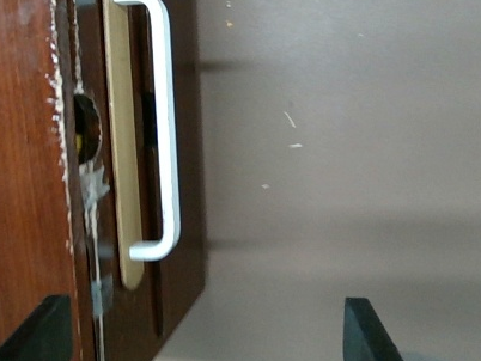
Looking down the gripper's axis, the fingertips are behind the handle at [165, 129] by 11.6 cm.
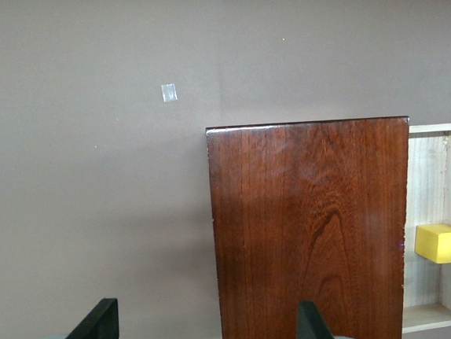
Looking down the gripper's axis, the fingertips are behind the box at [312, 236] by 22.9 cm.
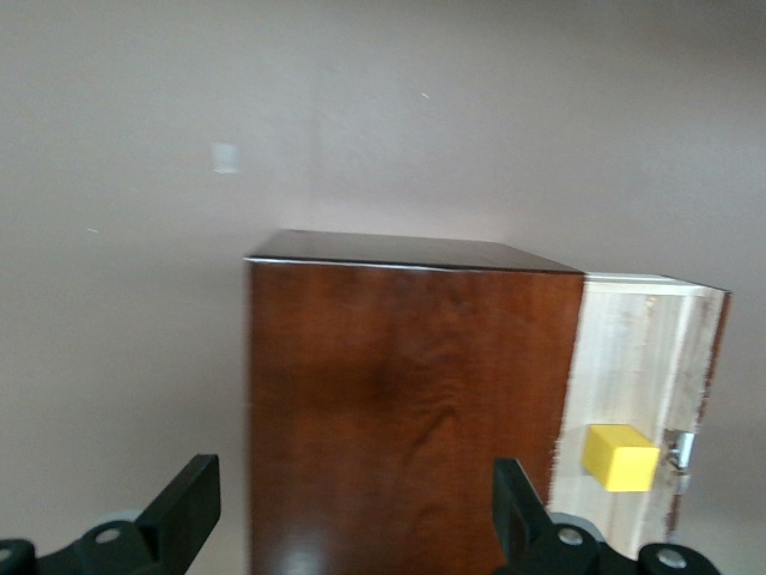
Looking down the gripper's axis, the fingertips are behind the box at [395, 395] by 19.4 cm.
